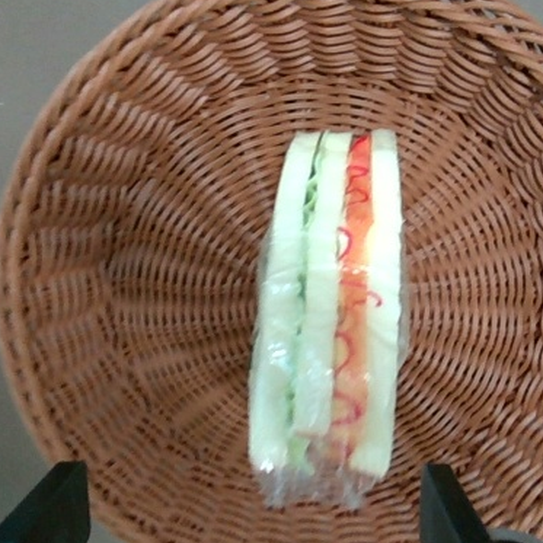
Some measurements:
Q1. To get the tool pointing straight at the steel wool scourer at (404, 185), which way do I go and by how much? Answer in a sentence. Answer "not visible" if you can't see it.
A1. not visible

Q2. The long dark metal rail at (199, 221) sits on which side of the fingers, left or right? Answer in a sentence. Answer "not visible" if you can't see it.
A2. not visible

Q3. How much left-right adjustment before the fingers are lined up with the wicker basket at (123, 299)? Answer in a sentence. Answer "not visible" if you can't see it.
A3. Centering the tool tip on the wicker basket at (123, 299) calls for a sideways translation of 79 mm left.

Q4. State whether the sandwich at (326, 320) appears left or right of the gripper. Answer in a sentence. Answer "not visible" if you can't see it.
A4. The sandwich at (326, 320) lies to the gripper's right.

